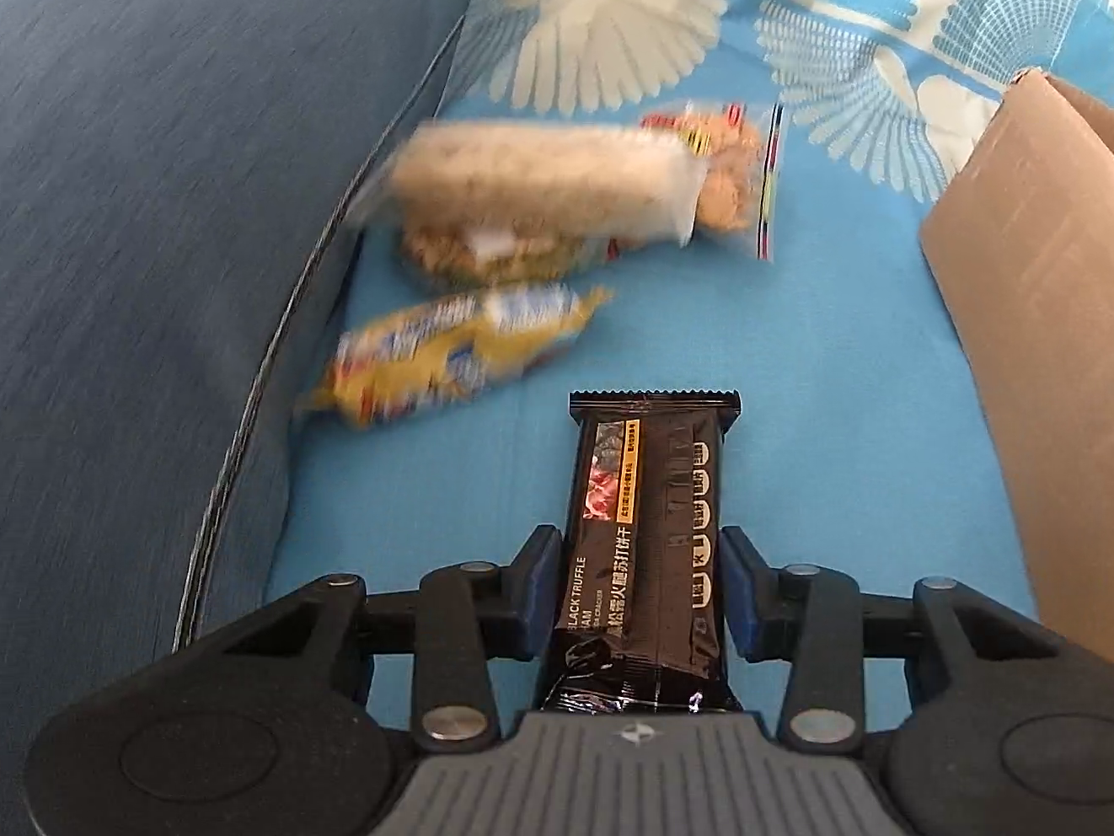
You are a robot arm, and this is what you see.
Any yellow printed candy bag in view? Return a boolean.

true

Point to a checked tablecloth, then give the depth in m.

checked tablecloth not found

